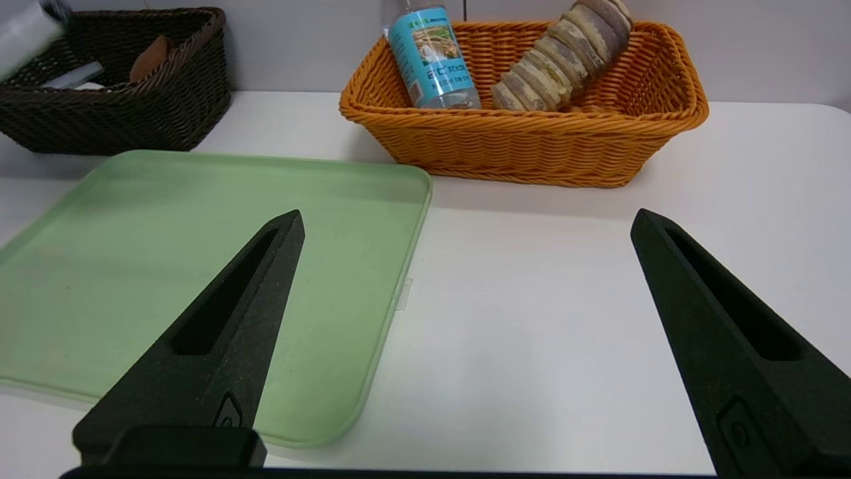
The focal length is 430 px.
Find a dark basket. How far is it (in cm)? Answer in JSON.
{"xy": [157, 114], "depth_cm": 44.3}
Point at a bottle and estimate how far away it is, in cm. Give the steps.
Pixel: (417, 30)
Edge pixels: (398, 67), (457, 44)
Span in pixels = √((457 − 398)² + (67 − 44)²) = 63 px
Real span ≈ 6.0 cm
Distance from the camera = focal length × real span ÷ span in pixels = 430 × 6.0 ÷ 63 = 41.0 cm
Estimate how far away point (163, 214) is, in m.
0.424
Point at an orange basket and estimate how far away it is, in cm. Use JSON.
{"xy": [583, 147], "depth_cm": 34.4}
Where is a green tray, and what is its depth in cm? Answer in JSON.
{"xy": [108, 267], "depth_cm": 37.7}
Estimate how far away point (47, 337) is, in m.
0.327
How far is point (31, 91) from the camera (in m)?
0.413
